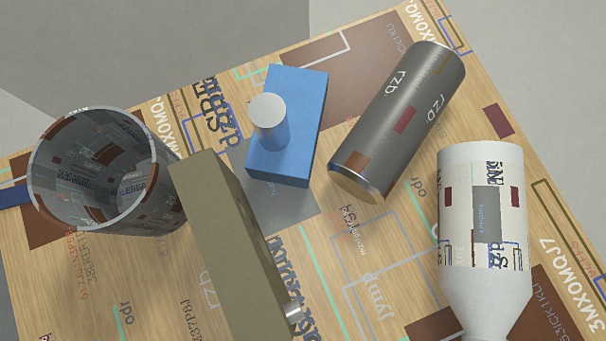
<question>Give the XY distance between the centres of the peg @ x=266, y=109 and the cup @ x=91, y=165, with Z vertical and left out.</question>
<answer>Approx. 4.4 inches.</answer>
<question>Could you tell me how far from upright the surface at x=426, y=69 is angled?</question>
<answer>Approx. 84°.</answer>
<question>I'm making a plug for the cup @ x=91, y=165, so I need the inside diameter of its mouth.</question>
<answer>Approx. 2.9 inches.</answer>
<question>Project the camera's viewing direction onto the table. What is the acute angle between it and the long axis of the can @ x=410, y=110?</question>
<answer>Approx. 40°.</answer>
